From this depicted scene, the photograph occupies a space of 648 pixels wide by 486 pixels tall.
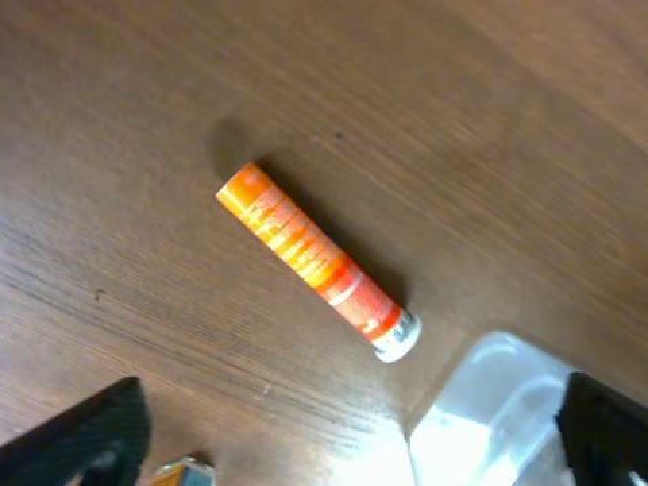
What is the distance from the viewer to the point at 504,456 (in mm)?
314

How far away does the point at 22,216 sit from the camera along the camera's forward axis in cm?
26.6

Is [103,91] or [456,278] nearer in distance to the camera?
[103,91]

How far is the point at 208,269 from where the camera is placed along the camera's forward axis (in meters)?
0.276

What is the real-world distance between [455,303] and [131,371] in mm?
215

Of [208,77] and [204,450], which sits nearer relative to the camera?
[208,77]

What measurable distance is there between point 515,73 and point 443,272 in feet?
0.415

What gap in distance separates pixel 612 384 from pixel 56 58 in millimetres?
410

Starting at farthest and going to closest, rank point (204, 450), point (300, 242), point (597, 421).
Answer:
point (204, 450) → point (300, 242) → point (597, 421)

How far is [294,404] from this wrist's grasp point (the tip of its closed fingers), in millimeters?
221

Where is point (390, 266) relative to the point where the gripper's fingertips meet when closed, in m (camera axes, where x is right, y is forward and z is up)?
(0.036, 0.181, 0.019)

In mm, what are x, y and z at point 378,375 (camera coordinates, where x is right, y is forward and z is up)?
(38, 296, -90)

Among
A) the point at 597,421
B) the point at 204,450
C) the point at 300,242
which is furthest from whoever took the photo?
the point at 204,450

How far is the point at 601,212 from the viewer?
0.877 feet

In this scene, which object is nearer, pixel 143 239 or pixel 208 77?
pixel 208 77

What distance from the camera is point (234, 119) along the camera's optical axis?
0.254m

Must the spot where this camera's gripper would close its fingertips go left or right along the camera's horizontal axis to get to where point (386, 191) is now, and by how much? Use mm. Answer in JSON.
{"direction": "right", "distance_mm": 32}

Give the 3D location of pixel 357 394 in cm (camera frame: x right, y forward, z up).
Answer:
(2.3, 30.0, -10.4)

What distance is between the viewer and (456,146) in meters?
0.258

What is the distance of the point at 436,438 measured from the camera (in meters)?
0.309

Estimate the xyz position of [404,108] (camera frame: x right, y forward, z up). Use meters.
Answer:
(0.047, 0.252, 0.078)

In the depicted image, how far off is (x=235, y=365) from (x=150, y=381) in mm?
56

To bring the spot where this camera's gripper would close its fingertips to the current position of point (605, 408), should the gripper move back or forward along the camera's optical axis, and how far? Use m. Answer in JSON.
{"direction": "back", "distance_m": 0.020}

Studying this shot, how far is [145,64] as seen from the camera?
0.247 meters

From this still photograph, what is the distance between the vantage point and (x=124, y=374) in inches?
11.53

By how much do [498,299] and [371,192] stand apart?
0.111 meters

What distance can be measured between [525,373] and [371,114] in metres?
0.206
